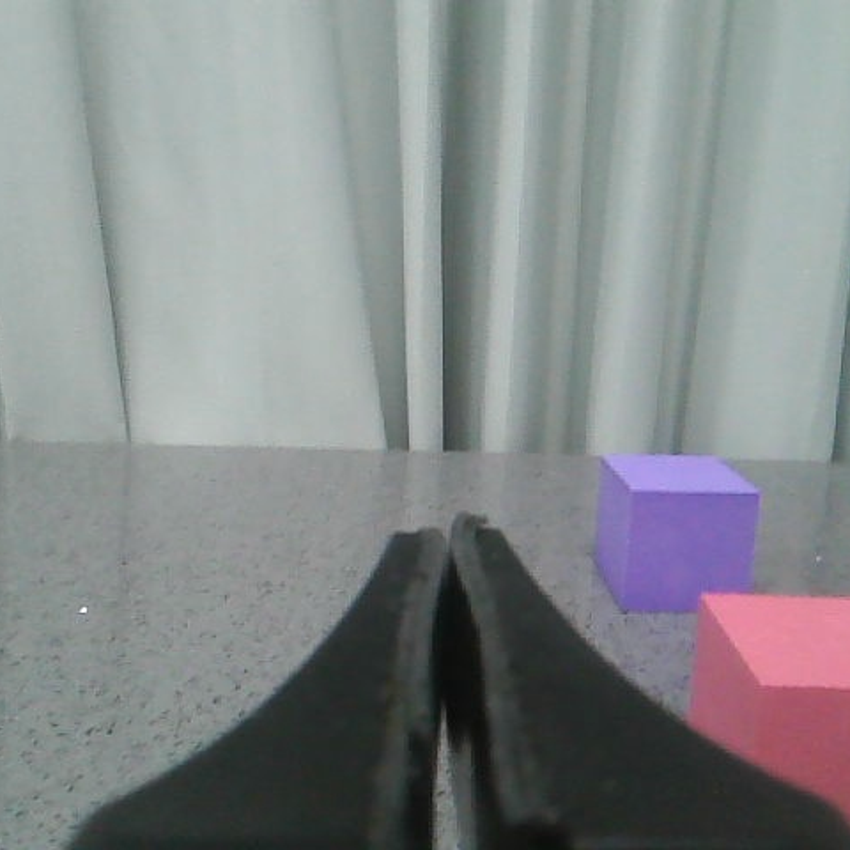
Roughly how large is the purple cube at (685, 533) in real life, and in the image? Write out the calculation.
True span ≈ 8.0 cm
Edge pixels: (597, 531), (755, 536)
Apparent span = √((755 - 597)² + (536 - 531)²) = 158 px
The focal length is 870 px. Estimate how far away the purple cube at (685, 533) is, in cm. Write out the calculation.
Depth = focal length × true span / apparent span = 870 × 8.0 / 158 = 44.1 cm
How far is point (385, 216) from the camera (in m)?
0.671
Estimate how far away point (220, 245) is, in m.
0.651
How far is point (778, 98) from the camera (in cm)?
64.5
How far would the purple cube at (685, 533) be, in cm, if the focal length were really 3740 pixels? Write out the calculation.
Depth = focal length × true span / apparent span = 3740 × 8.0 / 158 = 189.4 cm
